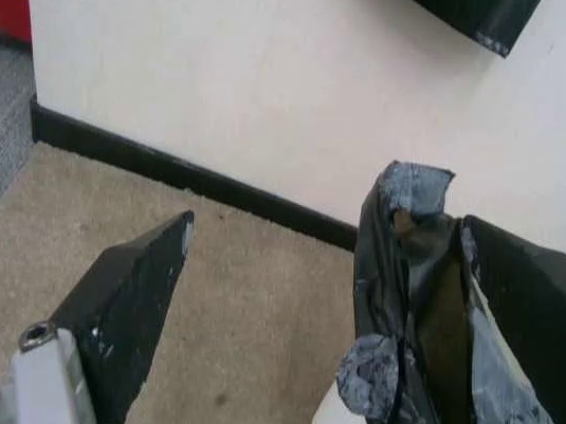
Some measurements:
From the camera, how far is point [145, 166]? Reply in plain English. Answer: It's roughly 67.1cm from the lens.
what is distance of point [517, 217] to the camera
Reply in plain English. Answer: That's 74.5cm.
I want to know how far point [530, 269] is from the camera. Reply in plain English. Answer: The depth is 8.9cm.
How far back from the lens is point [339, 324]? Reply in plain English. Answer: It's roughly 66.7cm from the lens.
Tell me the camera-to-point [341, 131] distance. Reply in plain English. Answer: Roughly 63.9cm from the viewpoint.
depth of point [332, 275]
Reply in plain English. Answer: 73.2cm, roughly.
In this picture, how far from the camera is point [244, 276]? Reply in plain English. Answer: Maybe 64.5cm.
